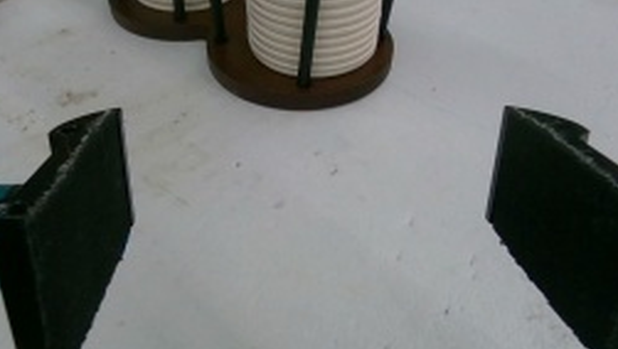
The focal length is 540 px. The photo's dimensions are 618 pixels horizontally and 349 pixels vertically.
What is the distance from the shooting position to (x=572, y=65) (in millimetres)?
316

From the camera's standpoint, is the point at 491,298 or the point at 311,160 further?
the point at 311,160

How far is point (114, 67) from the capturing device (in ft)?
0.985

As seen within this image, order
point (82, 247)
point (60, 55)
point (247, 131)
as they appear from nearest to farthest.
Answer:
1. point (82, 247)
2. point (247, 131)
3. point (60, 55)

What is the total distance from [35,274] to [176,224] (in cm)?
14.9

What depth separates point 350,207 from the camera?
9.00 inches

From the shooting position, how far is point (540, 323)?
0.192m

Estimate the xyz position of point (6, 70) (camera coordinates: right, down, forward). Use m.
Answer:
(-0.176, -0.061, 0.295)

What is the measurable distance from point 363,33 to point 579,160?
0.198 metres

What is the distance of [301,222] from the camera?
22.1cm

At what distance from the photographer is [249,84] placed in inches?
10.85

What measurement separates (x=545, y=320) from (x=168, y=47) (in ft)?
0.800

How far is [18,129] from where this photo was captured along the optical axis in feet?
0.846

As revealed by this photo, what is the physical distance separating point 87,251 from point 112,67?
0.238 metres

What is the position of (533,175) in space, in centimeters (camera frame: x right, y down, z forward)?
(4.1, 0.0, 10.2)

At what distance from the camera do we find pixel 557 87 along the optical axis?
0.299 metres

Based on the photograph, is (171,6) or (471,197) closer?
(471,197)

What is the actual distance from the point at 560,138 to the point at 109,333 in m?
0.155

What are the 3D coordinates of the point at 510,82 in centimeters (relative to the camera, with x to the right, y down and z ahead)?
(10.9, -5.0, 30.0)

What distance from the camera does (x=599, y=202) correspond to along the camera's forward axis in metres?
0.085

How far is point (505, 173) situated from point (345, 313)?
3.79 inches

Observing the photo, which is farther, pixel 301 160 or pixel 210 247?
pixel 301 160

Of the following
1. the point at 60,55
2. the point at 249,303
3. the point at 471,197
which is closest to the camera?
the point at 249,303
